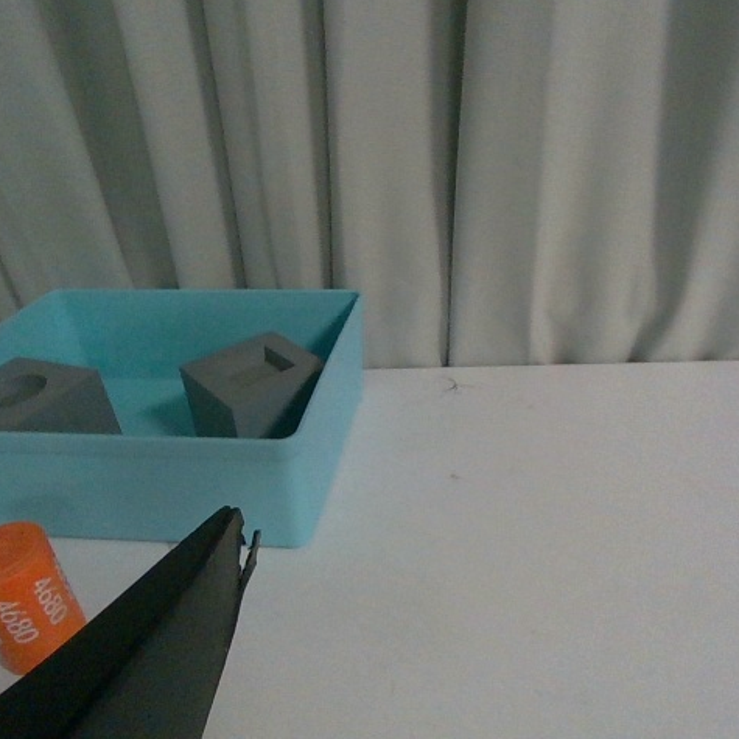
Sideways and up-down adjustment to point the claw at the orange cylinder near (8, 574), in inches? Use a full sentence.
The end effector points straight at the orange cylinder near (8, 574) after shifting 9.0 in to the left and 7.4 in down.
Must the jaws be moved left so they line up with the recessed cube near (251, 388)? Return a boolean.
True
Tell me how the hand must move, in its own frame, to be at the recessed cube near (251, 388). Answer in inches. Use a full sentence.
Using the gripper's own axes, the move from the fingertips to the recessed cube near (251, 388) is 5.5 in to the left, 7.1 in down and 13.1 in forward.
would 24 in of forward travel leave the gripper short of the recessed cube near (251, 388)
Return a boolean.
False
